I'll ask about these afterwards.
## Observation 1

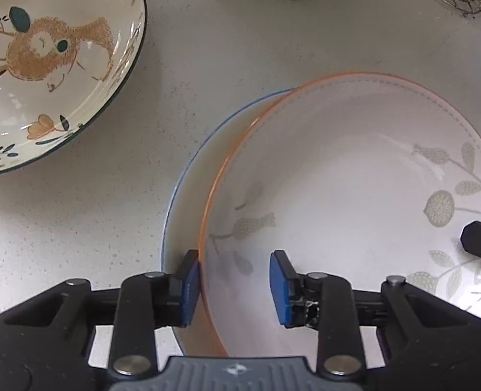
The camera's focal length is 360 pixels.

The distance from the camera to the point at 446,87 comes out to 11.1 inches.
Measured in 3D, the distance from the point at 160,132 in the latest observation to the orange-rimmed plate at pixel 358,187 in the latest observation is 4.8 inches.
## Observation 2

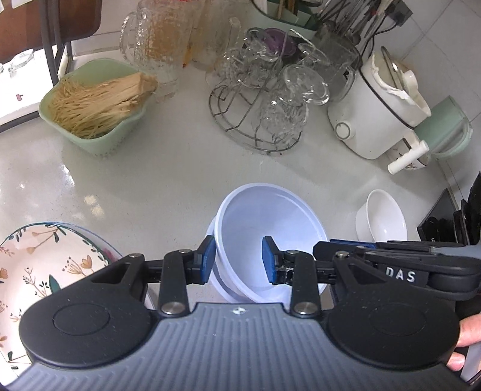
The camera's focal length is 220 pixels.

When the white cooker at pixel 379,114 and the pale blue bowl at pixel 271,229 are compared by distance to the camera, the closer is the pale blue bowl.
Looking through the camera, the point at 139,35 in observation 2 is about 8.6 inches away.
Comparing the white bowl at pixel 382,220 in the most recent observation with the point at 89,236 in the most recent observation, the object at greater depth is the white bowl at pixel 382,220 in the most recent observation.
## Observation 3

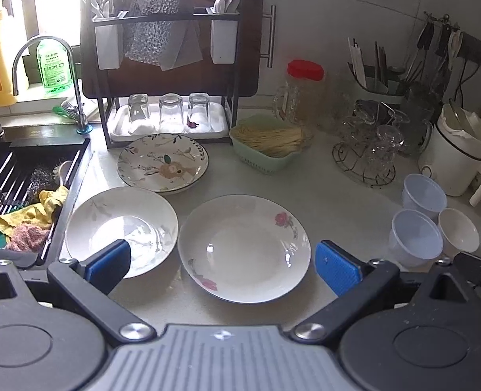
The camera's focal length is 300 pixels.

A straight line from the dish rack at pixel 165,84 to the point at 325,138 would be 16.5 inches long.
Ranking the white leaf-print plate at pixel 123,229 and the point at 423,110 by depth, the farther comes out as the point at 423,110.
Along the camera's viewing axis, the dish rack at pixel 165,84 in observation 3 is 24.8 inches out.
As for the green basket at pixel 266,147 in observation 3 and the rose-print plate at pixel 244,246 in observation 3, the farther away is the green basket.
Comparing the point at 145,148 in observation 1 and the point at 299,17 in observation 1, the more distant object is the point at 299,17 in observation 1.
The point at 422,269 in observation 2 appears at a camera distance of 3.6 inches.
